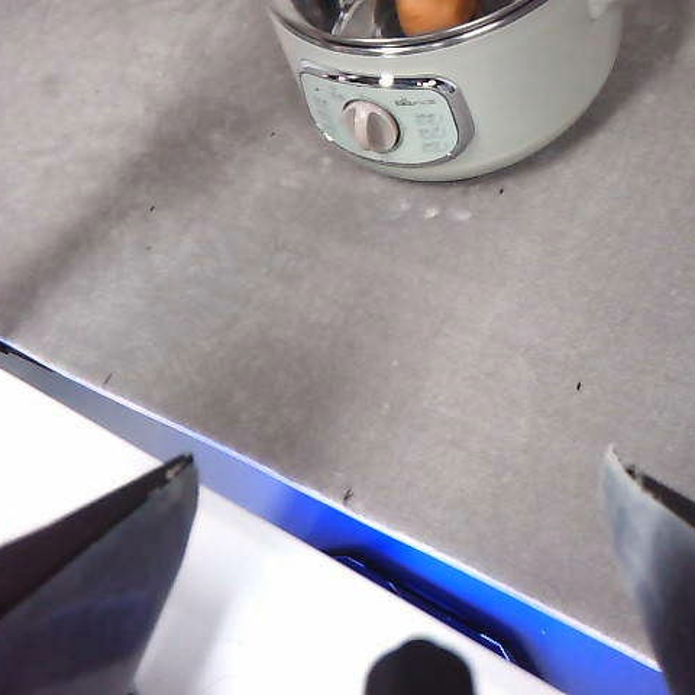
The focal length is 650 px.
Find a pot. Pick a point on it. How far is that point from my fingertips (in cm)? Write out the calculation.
Where the fingertips would meet: at (410, 471), depth: about 13.4 cm
Pot: at (514, 86), depth: about 40.2 cm
Ahead = object depth - fingertip depth = 40.2 - 13.4 = 26.8 cm
Right of the fingertips: about 6.4 cm
Down from the fingertips: about -18.5 cm
Distance = sqrt(ahead^2 + right^2 + down^2) = sqrt(26.8^2 + 6.4^2 + (-18.5)^2) = 33.2 cm
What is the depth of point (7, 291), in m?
0.553
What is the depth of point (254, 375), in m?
0.464
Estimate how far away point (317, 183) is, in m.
0.527
